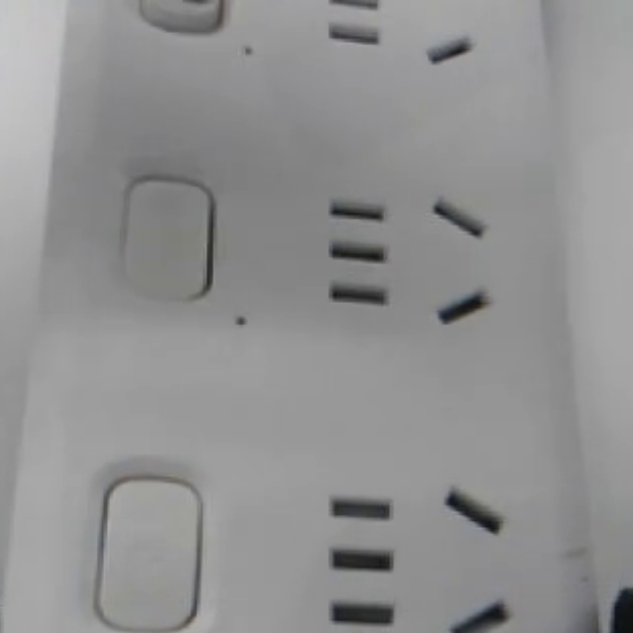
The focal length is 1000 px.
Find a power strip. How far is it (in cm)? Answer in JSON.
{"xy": [303, 623], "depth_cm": 11.6}
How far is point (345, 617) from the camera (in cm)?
11.7
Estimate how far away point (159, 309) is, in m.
0.13
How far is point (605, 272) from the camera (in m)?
0.17
